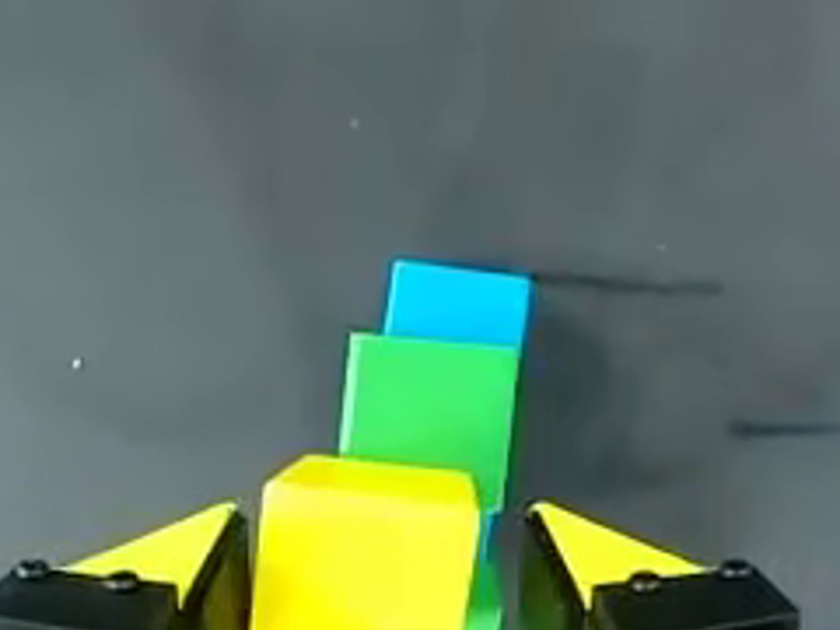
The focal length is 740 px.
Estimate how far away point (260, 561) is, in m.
0.098
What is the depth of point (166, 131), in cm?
20.0
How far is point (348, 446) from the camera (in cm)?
12.9
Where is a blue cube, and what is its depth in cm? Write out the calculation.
Pixel: (446, 306)
Edges: (389, 296), (525, 311)
Size in the image = √((525 - 389)² + (311 - 296)²) = 137 px
Real size ≈ 3.0 cm
Distance = focal length × real size / size in the image = 740 × 3.0 / 137 = 16.2 cm
